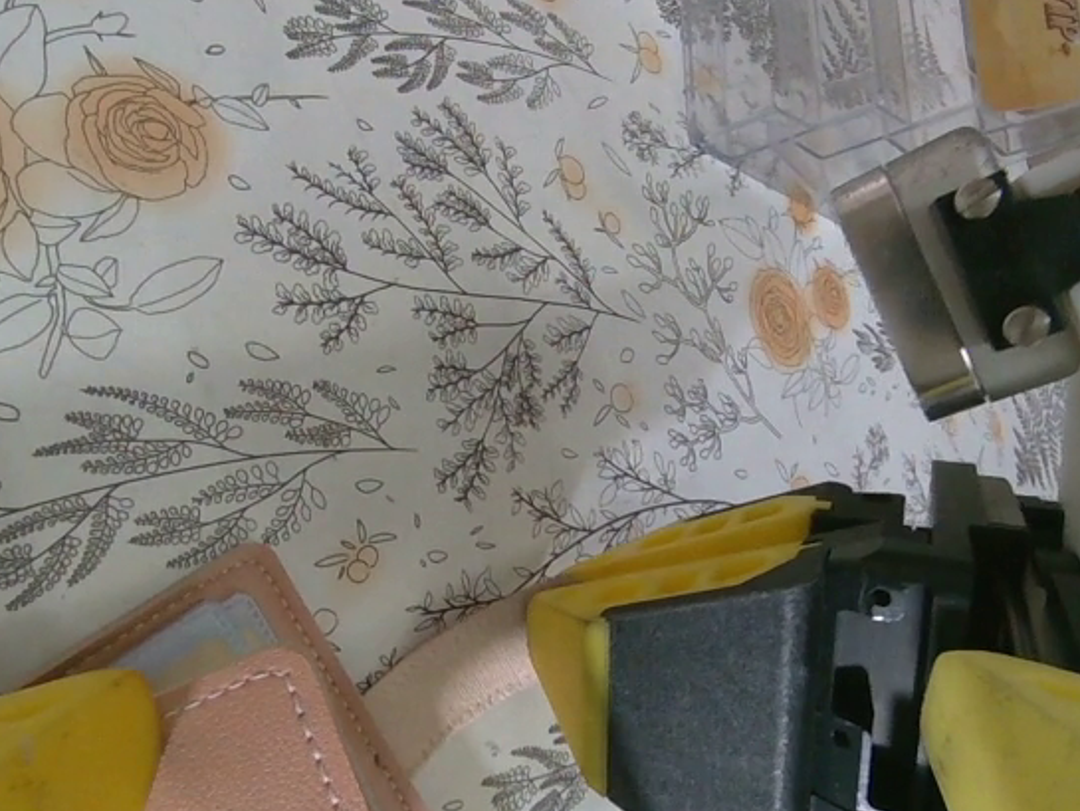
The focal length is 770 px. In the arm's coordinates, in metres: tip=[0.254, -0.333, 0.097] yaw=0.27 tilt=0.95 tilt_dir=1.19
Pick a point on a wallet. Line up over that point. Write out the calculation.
Wallet: at (282, 792)
Where the gripper would land: (294, 671)
Offset right in the picture ~ -0.018 m
Offset up in the picture ~ -0.013 m
Picture right, in the arm's axes = (cos(yaw), sin(yaw)) = (cos(0.27), sin(0.27)) = (0.964, 0.267)
Picture up, in the arm's axes = (-sin(yaw), cos(yaw)) = (-0.267, 0.964)
Move = offset right * picture right + offset up * picture up = -0.018 * (0.964, 0.267) + (-0.013) * (-0.267, 0.964) = (-0.014, -0.017) m
Target = tip + move = (0.254, -0.333) + (-0.014, -0.017) = (0.240, -0.350) m
Distance to move = sqrt((-0.014)**2 + (-0.017)**2) = 0.022 m
Lined up already (within 0.02 m)? 0.022 >= 0.02, so no
